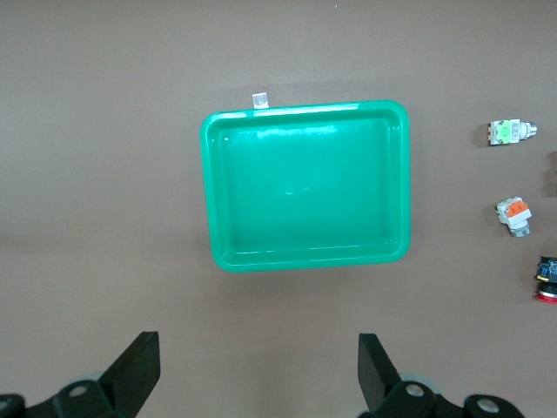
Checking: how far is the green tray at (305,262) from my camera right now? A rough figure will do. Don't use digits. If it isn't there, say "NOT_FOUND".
Fifty-six centimetres
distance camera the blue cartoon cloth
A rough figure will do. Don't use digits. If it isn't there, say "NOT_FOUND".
NOT_FOUND
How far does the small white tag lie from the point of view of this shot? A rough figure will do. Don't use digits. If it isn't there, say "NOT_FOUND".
Fifty-five centimetres
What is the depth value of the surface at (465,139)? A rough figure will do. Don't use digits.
Fifty-six centimetres
